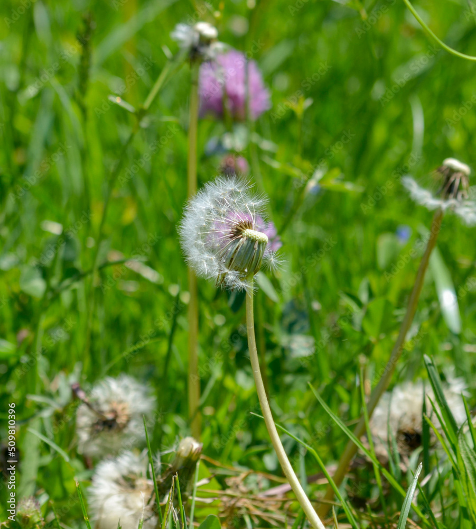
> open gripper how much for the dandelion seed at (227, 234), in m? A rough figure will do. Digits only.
0.04
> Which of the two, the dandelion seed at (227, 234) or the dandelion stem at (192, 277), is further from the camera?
dandelion stem
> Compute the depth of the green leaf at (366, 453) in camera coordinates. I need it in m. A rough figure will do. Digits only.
0.35
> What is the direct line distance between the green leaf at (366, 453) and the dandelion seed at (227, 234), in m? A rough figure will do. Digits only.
0.10
